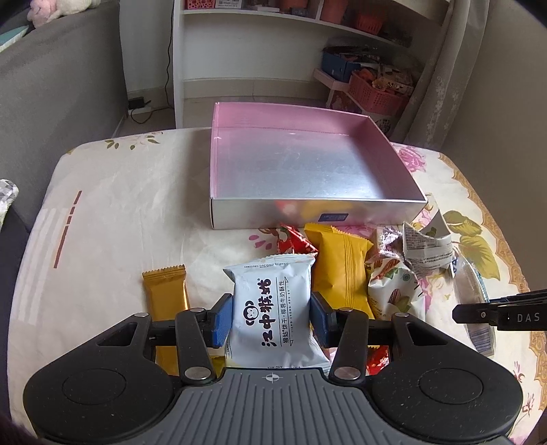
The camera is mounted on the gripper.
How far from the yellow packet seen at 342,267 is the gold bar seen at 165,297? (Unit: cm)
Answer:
15.3 centimetres
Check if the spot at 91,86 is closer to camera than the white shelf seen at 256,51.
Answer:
yep
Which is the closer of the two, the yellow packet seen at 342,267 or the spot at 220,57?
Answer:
the yellow packet seen at 342,267
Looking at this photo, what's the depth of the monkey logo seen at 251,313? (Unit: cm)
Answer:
13.2 centimetres
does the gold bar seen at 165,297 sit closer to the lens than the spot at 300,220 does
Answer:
yep
